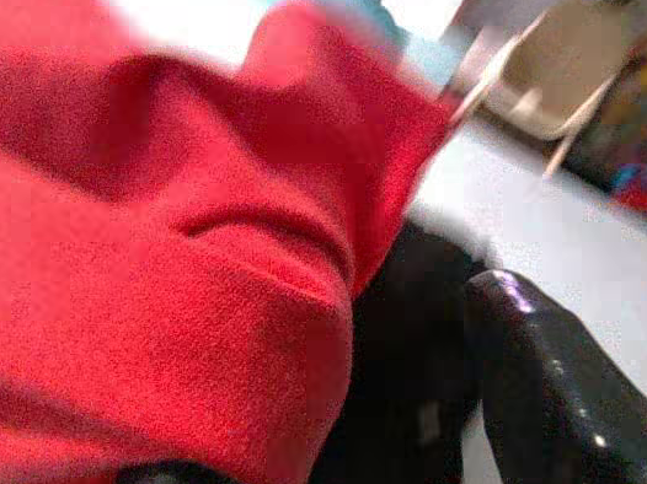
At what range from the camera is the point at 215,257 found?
0.067 metres

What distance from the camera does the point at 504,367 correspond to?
0.077 metres

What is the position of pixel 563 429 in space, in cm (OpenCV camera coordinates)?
(2.9, 2.3, 5.9)

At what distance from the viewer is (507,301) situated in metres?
0.082

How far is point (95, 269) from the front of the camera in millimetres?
66

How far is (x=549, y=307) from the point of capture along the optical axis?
0.079 meters

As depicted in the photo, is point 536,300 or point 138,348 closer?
point 138,348

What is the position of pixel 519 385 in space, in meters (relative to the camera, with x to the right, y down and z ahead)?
(0.029, 0.021, 0.071)

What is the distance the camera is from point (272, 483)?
62 millimetres

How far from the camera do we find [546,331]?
0.071 meters

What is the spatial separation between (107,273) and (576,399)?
61 mm

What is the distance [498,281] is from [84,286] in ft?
0.220

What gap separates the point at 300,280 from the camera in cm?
8.2

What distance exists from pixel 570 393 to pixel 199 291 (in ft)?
0.157

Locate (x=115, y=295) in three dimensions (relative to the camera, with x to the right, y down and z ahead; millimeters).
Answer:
(-26, 7, 64)

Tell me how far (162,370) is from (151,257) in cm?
1.5

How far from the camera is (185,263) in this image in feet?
0.214

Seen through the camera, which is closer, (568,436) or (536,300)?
(568,436)

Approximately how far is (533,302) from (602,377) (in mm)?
19
